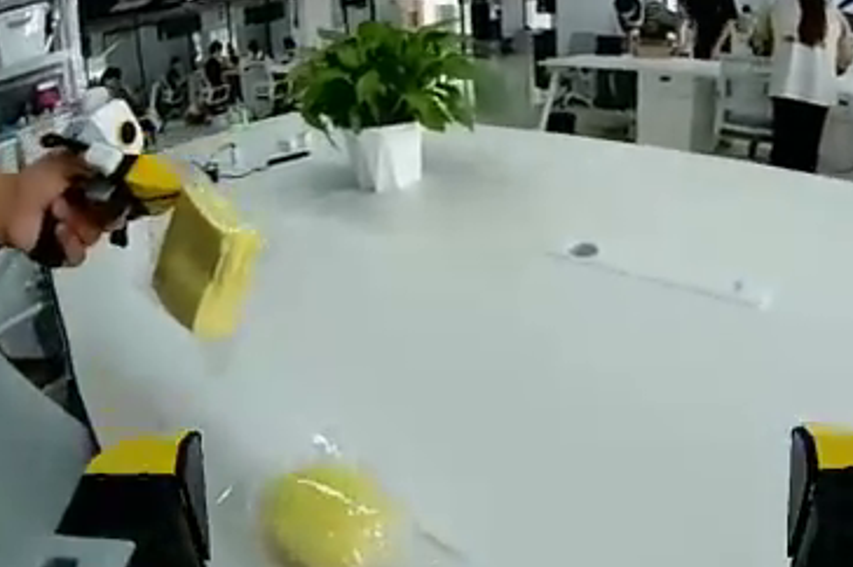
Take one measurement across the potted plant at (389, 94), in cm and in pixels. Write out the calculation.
Physical span ≈ 26.5 cm
Endpoints: (342, 135), (453, 41)
Apparent span = sqrt((453 - 342)^2 + (135 - 41)^2) = 145 px
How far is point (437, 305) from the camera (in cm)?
54.7
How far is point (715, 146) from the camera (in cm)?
315.8
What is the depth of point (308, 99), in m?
0.856
